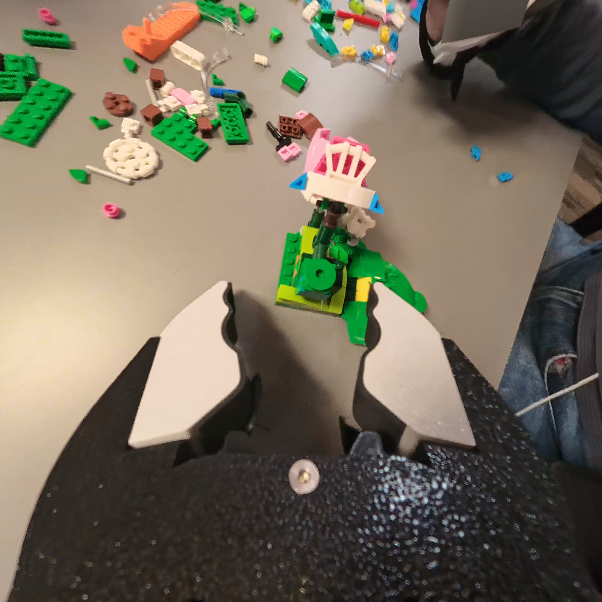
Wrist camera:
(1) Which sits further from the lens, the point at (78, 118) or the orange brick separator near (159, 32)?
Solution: Looking at the orange brick separator near (159, 32) and the point at (78, 118), the one further back is the orange brick separator near (159, 32).
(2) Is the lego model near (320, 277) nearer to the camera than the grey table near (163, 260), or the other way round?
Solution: Of the grey table near (163, 260) and the lego model near (320, 277), nearest the camera position is the lego model.
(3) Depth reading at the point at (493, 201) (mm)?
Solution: Seen from the camera, the point at (493, 201) lies at a depth of 230 mm.
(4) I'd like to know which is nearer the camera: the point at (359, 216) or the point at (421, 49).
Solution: For the point at (359, 216) versus the point at (421, 49), closer to the camera is the point at (359, 216).
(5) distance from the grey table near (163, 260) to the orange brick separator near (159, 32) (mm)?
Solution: The straight-line distance between the grey table near (163, 260) and the orange brick separator near (159, 32) is 177 mm.
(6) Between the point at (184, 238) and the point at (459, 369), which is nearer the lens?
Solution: Between the point at (459, 369) and the point at (184, 238), the one that comes first in depth is the point at (459, 369).
